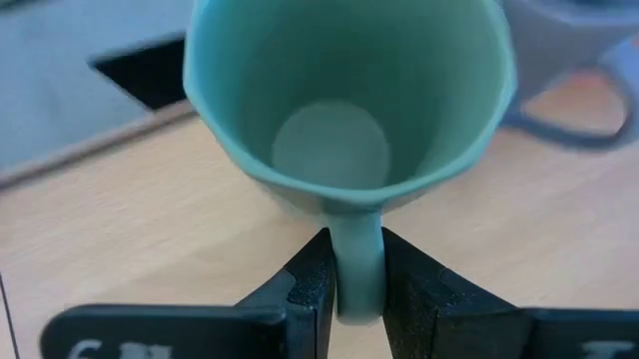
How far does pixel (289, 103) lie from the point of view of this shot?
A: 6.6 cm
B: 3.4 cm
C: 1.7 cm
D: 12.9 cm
D
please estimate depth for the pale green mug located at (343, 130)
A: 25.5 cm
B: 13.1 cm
B
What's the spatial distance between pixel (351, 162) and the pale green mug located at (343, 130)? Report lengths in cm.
1.4 cm.
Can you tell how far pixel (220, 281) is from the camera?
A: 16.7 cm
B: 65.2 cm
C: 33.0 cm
A
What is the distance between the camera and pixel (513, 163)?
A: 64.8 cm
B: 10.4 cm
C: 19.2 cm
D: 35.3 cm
C
